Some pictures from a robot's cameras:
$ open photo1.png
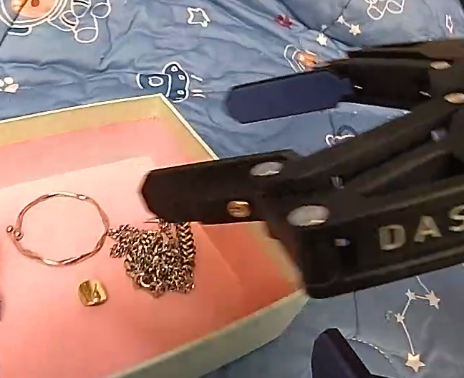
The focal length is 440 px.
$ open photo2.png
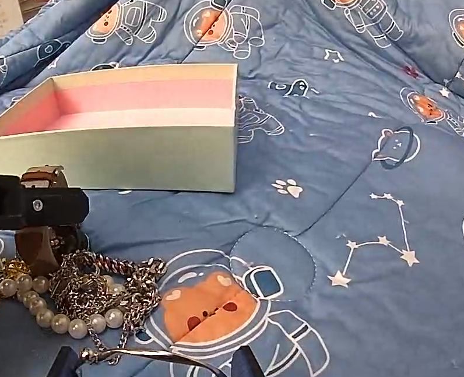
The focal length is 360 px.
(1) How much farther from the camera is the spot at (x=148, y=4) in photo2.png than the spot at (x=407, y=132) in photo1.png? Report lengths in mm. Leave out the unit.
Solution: 331
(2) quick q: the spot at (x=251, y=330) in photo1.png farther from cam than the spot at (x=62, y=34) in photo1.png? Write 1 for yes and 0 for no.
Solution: 0
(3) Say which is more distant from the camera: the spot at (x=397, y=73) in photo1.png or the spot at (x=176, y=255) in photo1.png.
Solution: spot at (x=176, y=255) in photo1.png
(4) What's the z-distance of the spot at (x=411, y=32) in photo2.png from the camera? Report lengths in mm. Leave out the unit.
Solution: 404
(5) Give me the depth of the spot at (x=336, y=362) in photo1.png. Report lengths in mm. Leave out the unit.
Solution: 97
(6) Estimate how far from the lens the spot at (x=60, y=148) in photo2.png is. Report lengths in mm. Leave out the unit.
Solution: 222
